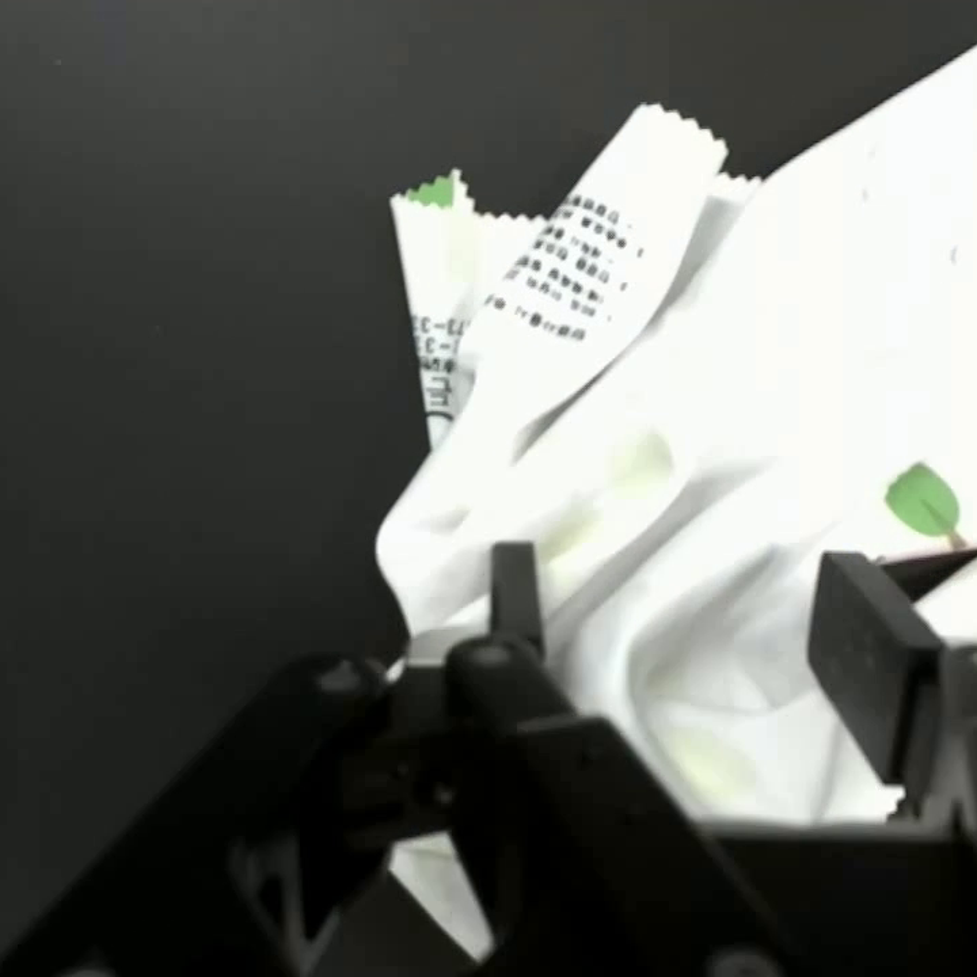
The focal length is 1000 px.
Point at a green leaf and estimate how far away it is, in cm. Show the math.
Pixel: (920, 497)
Edge pixels: (898, 476), (958, 536)
Apparent size = √((958 - 898)² + (536 - 476)²) = 85 px
Physical size ≈ 1.8 cm
Distance from the camera = focal length × physical size / apparent size = 1000 × 1.8 / 85 = 21.2 cm
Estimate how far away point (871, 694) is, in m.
0.144
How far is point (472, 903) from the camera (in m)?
0.204
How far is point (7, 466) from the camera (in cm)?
20.3
